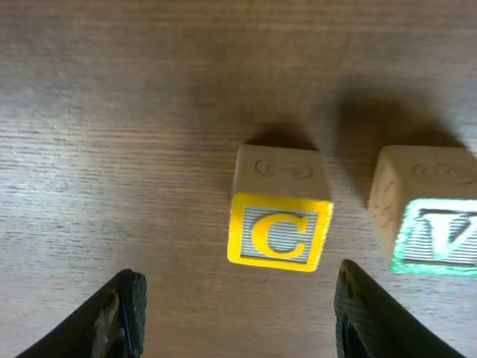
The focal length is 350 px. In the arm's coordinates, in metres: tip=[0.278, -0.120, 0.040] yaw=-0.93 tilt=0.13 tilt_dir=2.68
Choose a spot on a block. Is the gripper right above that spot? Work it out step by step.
Block: pixel (281, 193)
Where the gripper would land: (232, 234)
Error right in the image ≈ 0.014 m
Error up in the image ≈ 0.017 m
Image right, in the arm's axes = (cos(yaw), sin(yaw)) = (cos(-0.93), sin(-0.93)) = (0.598, -0.802)
Image up, in the arm's axes = (-sin(yaw), cos(yaw)) = (0.802, 0.598)
Move = error right × image right + error up × image up = 0.014 × (0.598, -0.802) + 0.017 × (0.802, 0.598) = (0.022, -0.001) m
New position = tip + move = (0.278, -0.120) + (0.022, -0.001) = (0.300, -0.121) m
Distance to move = √(0.022² + (-0.001)²) = 0.022 m
Lined up (within 0.02 m)? 0.022 ≥ 0.02, so no
